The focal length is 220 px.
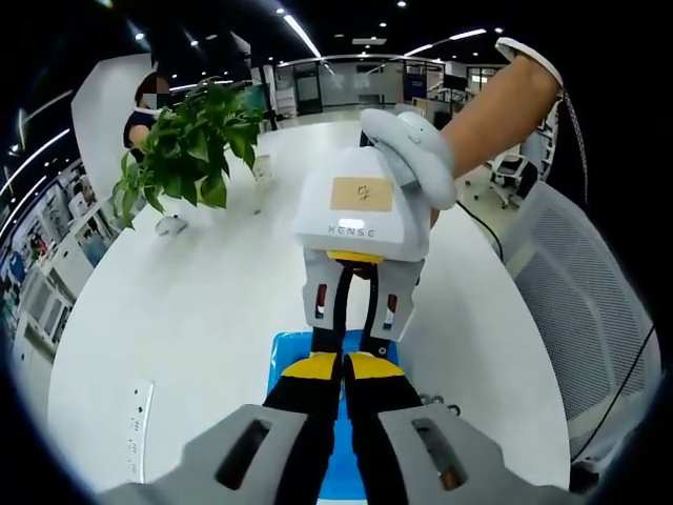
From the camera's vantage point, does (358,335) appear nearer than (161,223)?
Yes

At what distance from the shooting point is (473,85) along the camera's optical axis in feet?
11.52

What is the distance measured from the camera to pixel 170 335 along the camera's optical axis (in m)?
0.26

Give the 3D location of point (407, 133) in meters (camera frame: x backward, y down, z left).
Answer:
(-0.082, -0.052, -0.029)

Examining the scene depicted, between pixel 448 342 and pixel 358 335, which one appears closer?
pixel 358 335

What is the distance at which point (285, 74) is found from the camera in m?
4.59

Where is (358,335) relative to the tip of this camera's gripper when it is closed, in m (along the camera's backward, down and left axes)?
(-0.095, 0.022, -0.014)

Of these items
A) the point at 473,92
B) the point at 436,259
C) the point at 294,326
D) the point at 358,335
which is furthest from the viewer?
the point at 473,92

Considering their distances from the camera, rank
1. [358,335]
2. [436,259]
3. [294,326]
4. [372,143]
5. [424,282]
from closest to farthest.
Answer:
[372,143]
[358,335]
[294,326]
[424,282]
[436,259]

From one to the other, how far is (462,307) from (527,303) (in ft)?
0.58

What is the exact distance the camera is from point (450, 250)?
0.35m

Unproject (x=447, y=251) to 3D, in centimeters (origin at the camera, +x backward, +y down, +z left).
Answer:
(-35.2, -0.3, -18.5)

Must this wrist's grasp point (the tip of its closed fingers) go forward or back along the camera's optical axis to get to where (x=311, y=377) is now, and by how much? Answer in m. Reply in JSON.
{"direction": "back", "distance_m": 0.032}

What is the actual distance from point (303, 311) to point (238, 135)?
1.182 ft

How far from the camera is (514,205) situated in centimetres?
170.6

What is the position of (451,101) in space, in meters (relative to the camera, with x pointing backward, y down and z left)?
(-3.875, -3.631, -2.657)

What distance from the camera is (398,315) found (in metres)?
0.15

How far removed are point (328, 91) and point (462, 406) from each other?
6.76m

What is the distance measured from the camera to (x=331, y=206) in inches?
3.61

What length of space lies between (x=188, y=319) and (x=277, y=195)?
0.39 metres

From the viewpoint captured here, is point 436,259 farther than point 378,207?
Yes

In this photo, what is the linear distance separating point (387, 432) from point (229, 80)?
21.244 feet

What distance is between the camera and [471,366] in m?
0.21

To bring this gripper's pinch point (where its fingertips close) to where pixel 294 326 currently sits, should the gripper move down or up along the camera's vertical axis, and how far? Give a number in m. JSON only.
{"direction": "down", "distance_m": 0.037}

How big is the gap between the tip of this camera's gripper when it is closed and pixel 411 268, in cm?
7.3

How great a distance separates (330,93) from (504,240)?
6.52 meters

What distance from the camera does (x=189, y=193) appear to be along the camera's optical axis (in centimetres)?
33.9
